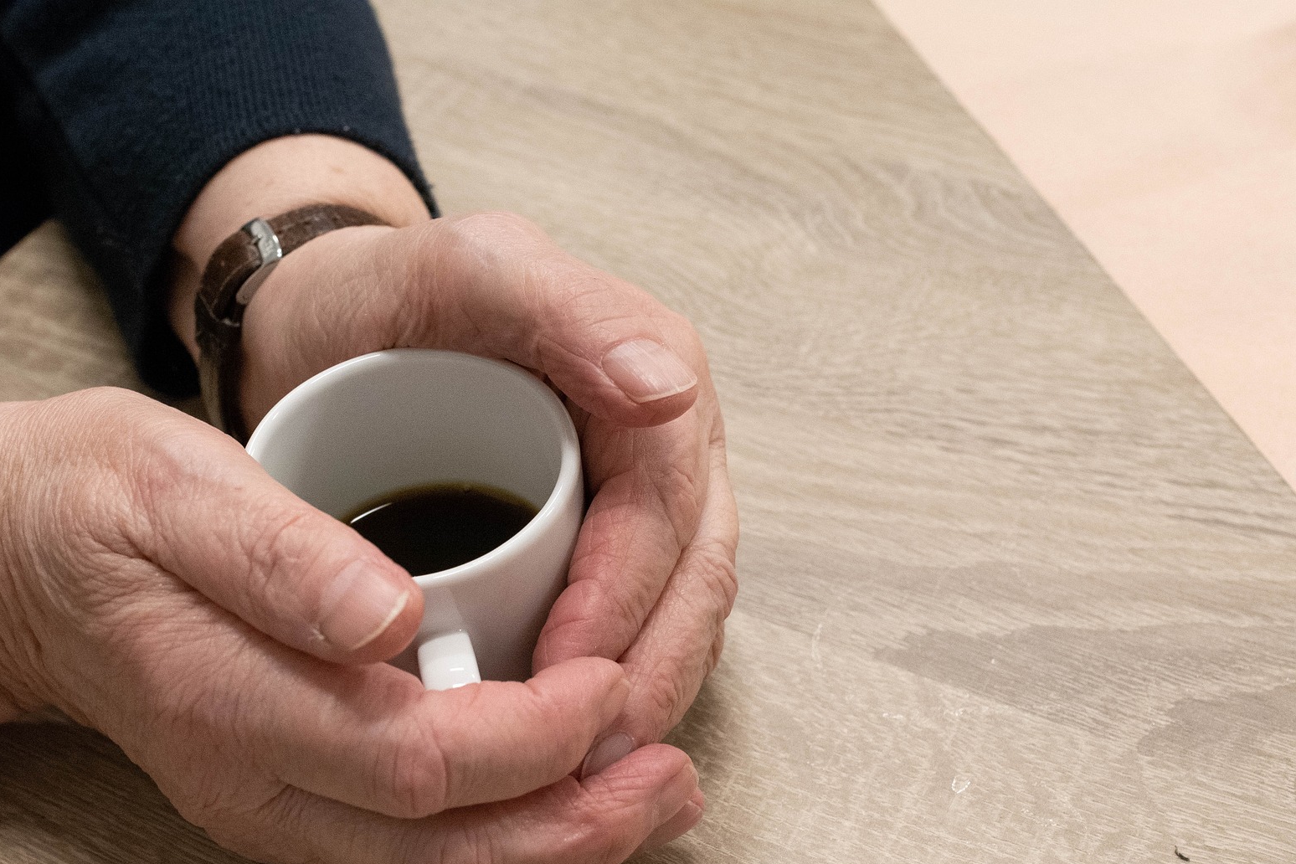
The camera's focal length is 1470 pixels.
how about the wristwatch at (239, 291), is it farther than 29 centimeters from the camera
yep
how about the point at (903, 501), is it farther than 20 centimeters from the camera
yep
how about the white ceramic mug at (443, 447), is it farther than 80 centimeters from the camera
nope
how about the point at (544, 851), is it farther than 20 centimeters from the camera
yep
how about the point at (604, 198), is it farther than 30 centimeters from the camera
yep
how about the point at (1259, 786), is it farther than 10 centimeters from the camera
yep
